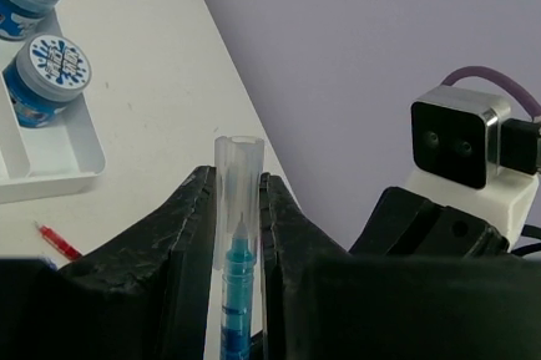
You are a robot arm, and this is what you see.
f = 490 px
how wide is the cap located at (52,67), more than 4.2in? nope
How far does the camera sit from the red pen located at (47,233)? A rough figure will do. 17in
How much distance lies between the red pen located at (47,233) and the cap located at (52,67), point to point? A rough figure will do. 6in
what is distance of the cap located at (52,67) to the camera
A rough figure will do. 17in
